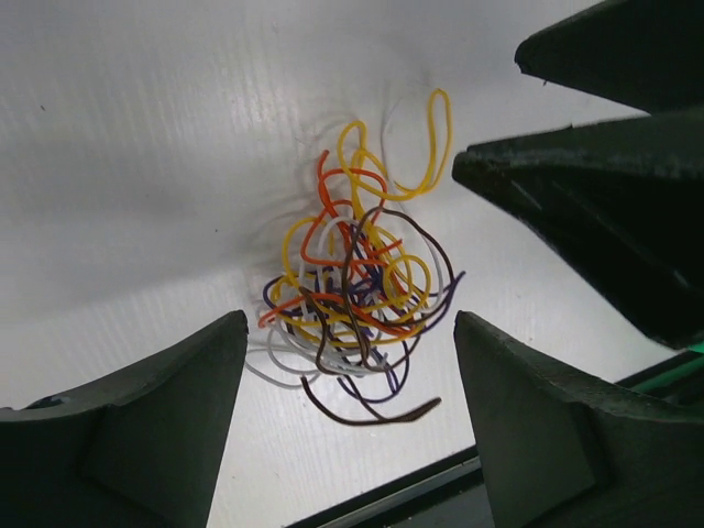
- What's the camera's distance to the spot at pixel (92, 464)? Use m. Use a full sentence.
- The distance between the lens and the spot at pixel (92, 464) is 0.063 meters.
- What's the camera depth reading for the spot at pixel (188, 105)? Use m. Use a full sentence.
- Measured from the camera, the spot at pixel (188, 105) is 0.152 meters away.
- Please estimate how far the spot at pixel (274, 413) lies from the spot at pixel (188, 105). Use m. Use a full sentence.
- The Euclidean distance from the spot at pixel (274, 413) to the spot at pixel (188, 105) measures 0.147 meters.
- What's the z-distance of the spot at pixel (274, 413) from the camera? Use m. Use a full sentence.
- The depth of the spot at pixel (274, 413) is 0.217 meters.
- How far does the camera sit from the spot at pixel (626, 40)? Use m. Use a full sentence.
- The spot at pixel (626, 40) has a depth from the camera of 0.129 meters.
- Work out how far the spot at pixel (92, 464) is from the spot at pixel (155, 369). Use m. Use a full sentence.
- The spot at pixel (155, 369) lies at a distance from the spot at pixel (92, 464) of about 0.031 meters.
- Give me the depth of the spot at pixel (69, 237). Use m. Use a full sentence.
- From the lens, the spot at pixel (69, 237) is about 0.154 meters away.
